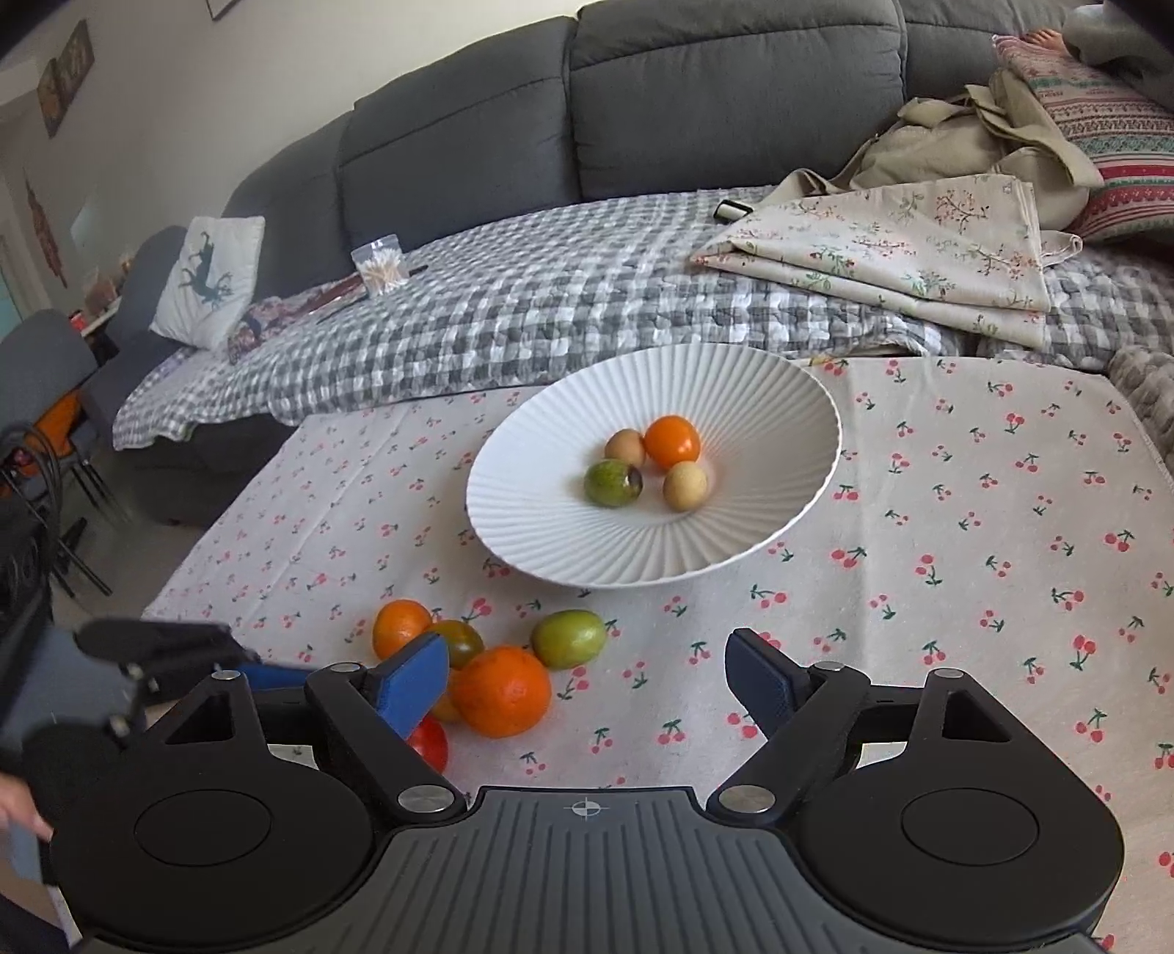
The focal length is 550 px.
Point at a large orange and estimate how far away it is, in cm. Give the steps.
Pixel: (499, 693)
Edge pixels: (477, 655), (528, 729)
Span in pixels = √((528 - 477)² + (729 - 655)²) = 90 px
Actual span ≈ 3.8 cm
Depth = focal length · actual span / span in pixels = 550 · 3.8 / 90 = 23.2 cm
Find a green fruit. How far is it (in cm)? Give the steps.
Pixel: (569, 637)
Edge pixels: (560, 611), (578, 665)
Span in pixels = √((578 - 560)² + (665 - 611)²) = 57 px
Actual span ≈ 2.6 cm
Depth = focal length · actual span / span in pixels = 550 · 2.6 / 57 = 25.1 cm
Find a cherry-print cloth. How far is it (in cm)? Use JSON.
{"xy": [992, 525], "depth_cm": 22.5}
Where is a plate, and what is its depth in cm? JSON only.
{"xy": [764, 419], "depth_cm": 31.1}
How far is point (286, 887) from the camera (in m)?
0.04
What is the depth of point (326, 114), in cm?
106.5
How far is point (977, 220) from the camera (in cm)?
35.5
